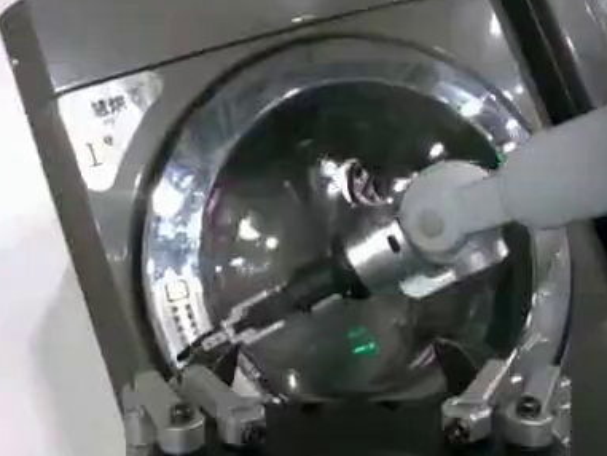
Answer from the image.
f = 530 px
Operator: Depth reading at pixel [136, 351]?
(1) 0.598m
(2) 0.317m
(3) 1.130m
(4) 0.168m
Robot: (1) 0.598m
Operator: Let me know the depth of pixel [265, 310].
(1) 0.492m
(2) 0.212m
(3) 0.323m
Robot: (1) 0.492m
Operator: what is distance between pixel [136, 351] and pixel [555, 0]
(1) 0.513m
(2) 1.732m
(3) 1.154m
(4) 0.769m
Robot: (4) 0.769m
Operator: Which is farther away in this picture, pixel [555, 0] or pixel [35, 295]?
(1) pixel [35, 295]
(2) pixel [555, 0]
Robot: (1) pixel [35, 295]
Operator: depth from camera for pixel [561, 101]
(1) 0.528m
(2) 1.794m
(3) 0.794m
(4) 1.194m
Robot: (3) 0.794m
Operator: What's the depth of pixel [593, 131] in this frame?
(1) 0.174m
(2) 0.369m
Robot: (2) 0.369m
